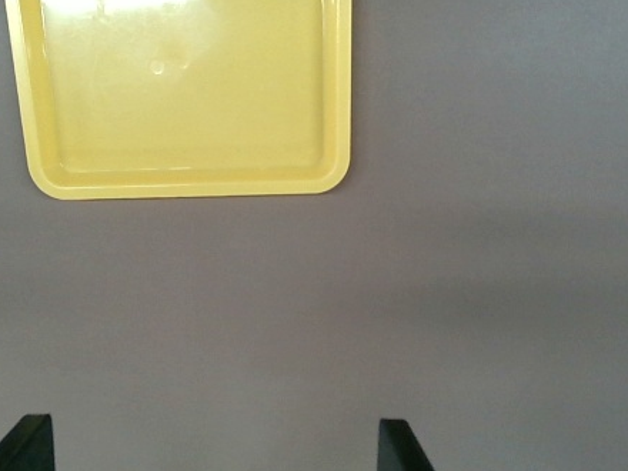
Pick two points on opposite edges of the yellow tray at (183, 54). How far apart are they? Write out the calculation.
True span ~ 33.8 cm
Opposite edges: (14, 60), (349, 50)
Span in pixels = sqrt((349 - 14)**2 + (60 - 50)**2) = 335 px
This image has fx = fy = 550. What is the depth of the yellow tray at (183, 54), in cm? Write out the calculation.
Depth = focal length * true span / span in pixels = 550 * 33.8 / 335 = 55.5 cm
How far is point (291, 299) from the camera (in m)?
0.631
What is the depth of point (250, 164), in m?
0.595
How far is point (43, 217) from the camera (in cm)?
61.9
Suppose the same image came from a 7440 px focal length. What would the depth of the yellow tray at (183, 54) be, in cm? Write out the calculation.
Depth = focal length * true span / span in pixels = 7440 * 33.8 / 335 = 750.7 cm
